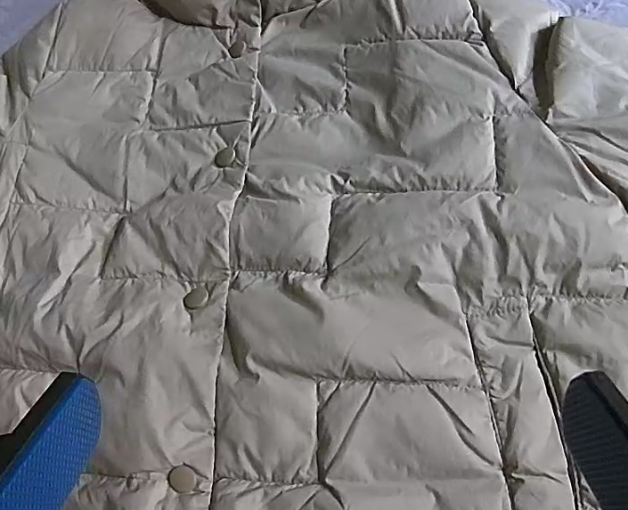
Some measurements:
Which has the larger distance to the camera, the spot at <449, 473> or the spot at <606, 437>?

the spot at <449, 473>

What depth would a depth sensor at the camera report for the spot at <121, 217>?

14.2 in

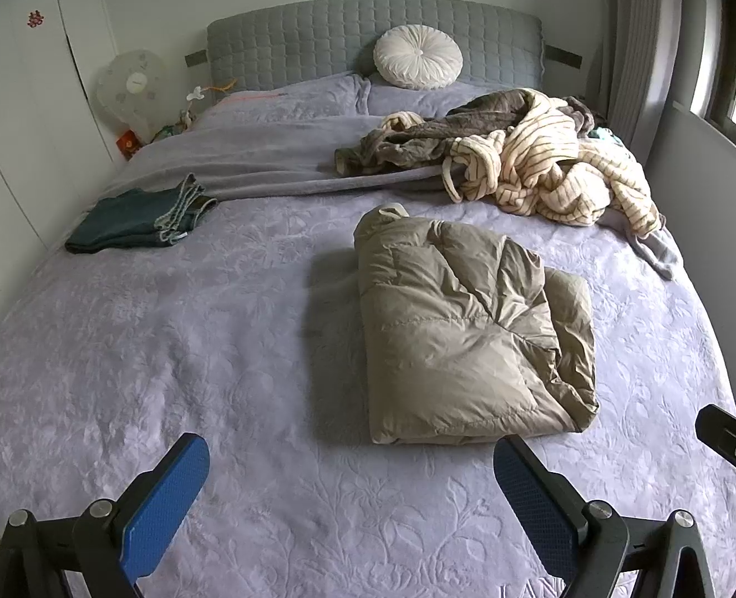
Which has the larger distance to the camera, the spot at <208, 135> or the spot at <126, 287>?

the spot at <208, 135>

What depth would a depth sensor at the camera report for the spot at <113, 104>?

53.2 in

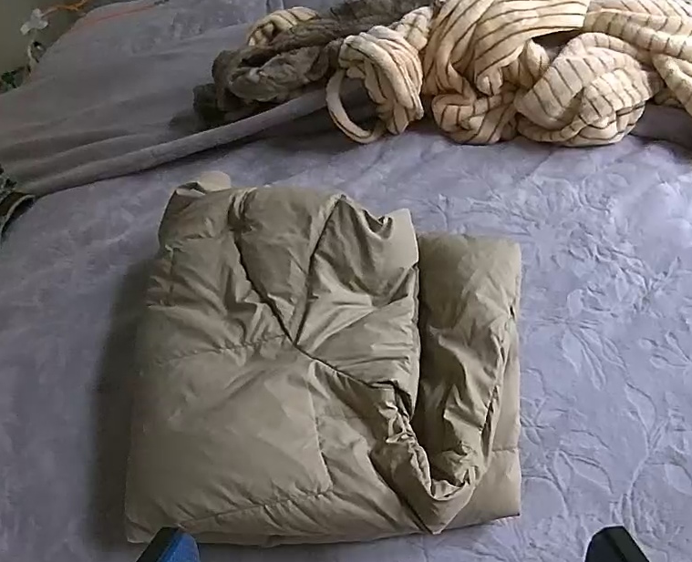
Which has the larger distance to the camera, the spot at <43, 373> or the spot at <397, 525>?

the spot at <43, 373>

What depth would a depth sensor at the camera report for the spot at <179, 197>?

20.8 in

